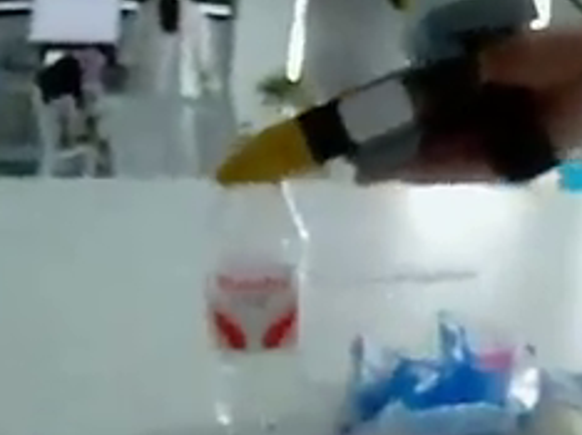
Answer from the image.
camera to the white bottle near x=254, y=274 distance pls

25.5 centimetres

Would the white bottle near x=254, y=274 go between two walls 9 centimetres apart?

yes

